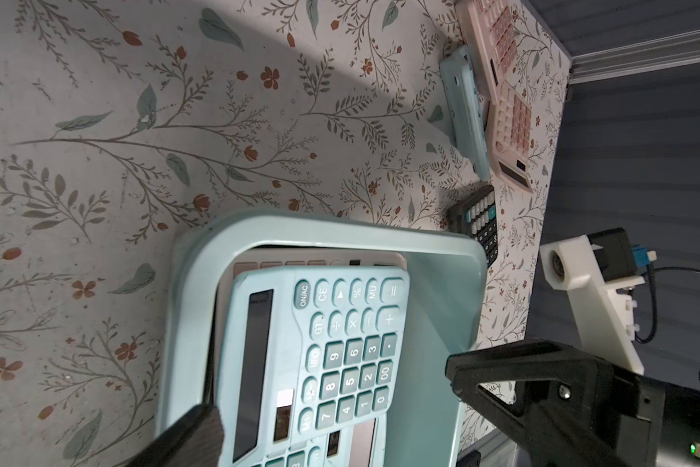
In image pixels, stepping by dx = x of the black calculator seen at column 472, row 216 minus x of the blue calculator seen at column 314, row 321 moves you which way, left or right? right
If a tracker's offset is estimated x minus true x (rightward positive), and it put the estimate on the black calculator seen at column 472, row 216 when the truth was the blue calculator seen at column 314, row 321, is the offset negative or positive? positive
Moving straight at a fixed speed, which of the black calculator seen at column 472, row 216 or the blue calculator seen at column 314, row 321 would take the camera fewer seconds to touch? the blue calculator
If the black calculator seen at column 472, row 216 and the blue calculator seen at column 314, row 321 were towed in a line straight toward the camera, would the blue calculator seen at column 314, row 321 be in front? yes
